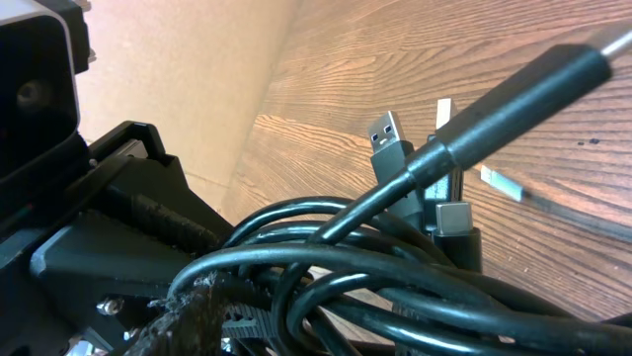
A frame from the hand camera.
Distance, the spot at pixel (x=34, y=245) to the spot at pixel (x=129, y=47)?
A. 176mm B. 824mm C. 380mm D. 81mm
B.
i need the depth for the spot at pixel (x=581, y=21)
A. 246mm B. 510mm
A.
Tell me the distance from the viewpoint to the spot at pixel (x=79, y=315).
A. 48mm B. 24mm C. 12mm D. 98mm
D.
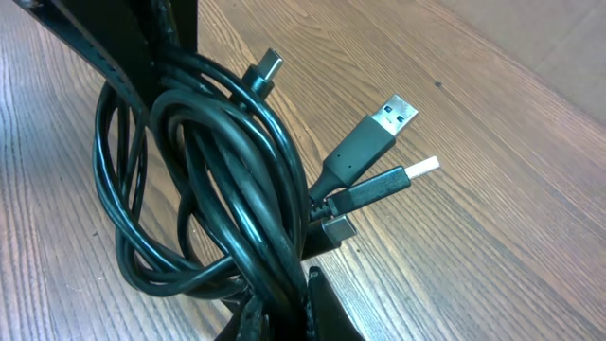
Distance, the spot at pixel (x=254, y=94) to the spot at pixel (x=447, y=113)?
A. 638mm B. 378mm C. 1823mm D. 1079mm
B.
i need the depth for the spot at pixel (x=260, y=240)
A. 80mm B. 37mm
A.
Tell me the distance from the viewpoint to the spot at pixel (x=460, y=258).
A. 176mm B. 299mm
B.
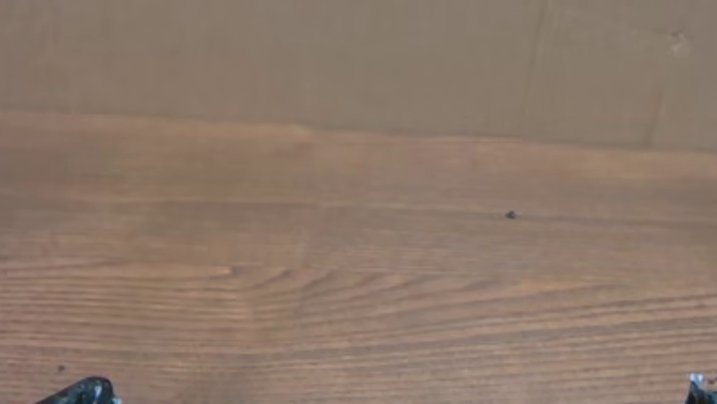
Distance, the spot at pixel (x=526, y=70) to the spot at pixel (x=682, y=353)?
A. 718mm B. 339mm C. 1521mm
B.
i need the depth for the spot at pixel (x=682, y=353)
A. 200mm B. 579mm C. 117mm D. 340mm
D.
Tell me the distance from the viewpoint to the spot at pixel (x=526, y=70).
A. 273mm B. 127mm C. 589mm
C.
